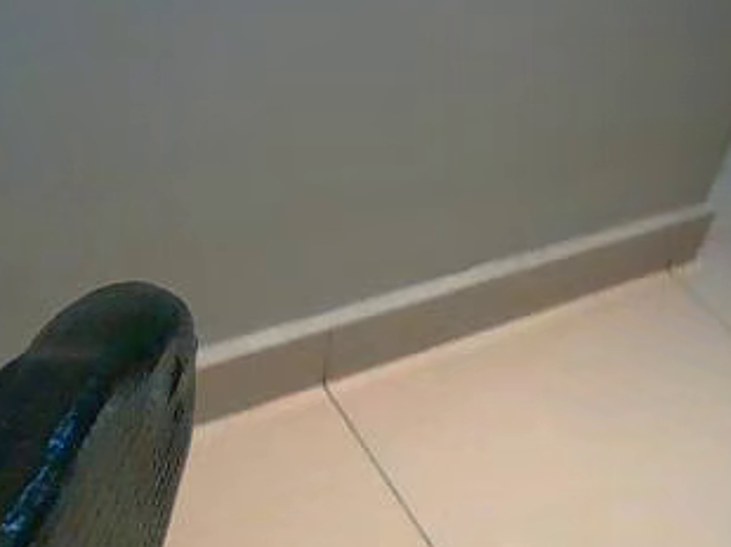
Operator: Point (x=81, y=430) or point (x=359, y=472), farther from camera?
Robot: Point (x=359, y=472), by depth.
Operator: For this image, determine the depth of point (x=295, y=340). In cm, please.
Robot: The camera is 99.3 cm from point (x=295, y=340).
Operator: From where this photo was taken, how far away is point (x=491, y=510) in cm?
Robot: Close to 95.8 cm.
